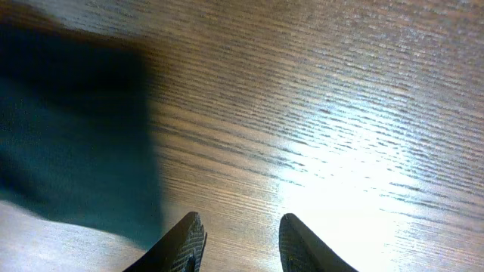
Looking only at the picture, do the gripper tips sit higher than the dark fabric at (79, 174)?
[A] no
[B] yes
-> A
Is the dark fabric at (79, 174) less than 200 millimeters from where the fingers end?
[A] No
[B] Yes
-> B
